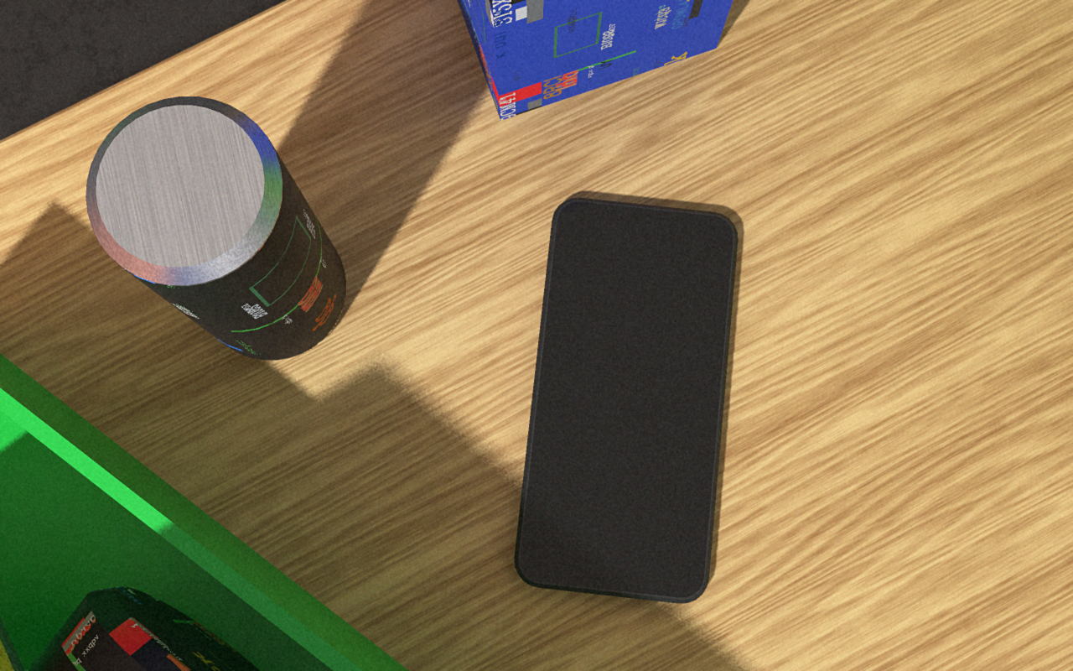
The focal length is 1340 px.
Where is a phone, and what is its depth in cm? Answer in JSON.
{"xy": [628, 402], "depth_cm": 47.3}
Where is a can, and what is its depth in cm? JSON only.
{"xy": [216, 226], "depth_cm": 35.5}
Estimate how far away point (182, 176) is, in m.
0.357
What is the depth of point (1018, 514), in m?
0.475
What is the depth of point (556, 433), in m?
0.471
